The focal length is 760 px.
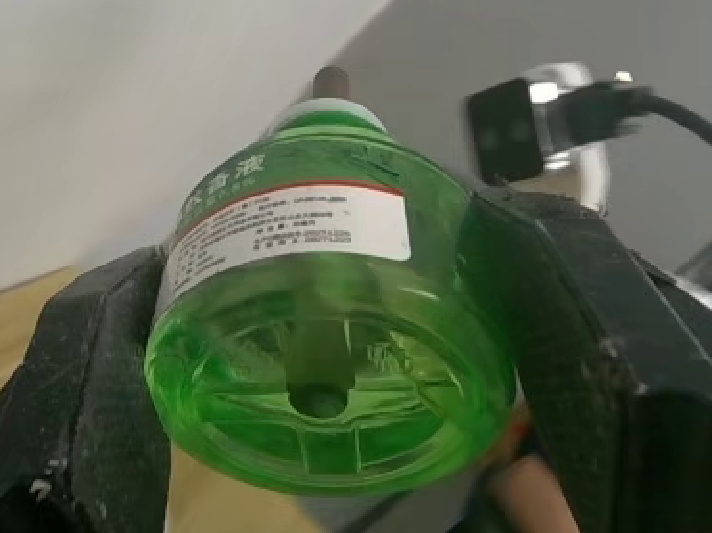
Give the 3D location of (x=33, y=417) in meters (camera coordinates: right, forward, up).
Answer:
(-0.029, 0.066, -0.014)

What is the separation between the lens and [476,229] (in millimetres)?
95

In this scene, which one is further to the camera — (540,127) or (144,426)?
(540,127)

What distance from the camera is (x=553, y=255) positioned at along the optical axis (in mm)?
78

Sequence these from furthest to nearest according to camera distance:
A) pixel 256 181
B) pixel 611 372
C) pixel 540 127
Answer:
pixel 540 127
pixel 256 181
pixel 611 372

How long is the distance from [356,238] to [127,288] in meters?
0.029

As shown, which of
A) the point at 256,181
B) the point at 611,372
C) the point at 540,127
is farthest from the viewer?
the point at 540,127

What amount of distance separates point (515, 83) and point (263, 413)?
0.742 ft

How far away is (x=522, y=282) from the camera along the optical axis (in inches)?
3.33

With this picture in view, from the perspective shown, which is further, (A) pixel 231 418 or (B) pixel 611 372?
(A) pixel 231 418

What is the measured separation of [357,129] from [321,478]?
1.82 inches

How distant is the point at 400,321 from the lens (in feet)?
0.264

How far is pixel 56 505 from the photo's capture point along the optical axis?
0.201ft

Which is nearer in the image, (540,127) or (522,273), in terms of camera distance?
(522,273)

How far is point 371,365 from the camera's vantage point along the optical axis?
87mm

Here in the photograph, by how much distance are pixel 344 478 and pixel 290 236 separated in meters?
0.036

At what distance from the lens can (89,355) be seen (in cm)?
7.4

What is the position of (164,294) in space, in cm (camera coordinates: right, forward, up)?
(-2.3, 8.8, -0.3)

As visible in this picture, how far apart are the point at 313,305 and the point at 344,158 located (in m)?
0.022

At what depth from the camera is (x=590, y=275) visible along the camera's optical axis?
0.246ft

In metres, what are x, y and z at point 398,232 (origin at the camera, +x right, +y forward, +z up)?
(0.005, 0.085, 0.004)

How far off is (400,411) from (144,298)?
0.112 feet

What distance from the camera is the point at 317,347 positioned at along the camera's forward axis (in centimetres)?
8.4
